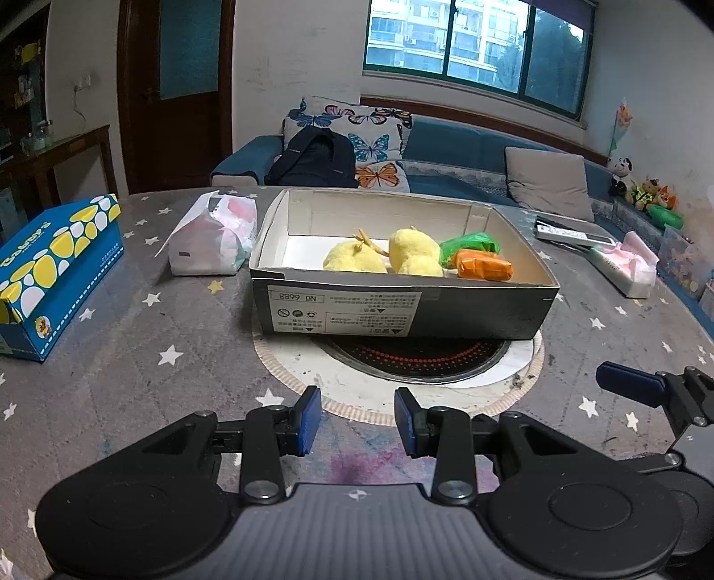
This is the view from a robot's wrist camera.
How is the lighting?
Indoor, with daylight from a bright window
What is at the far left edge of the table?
It is a blue box with yellow and white oval shapes on it.
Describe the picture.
A robot gripper faces a table with a star-patterned cover, where an open box holds soft yellow items and small colorful packets, with a blue sofa and a window behind.
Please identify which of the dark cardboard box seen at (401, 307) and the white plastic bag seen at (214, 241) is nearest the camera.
The dark cardboard box.
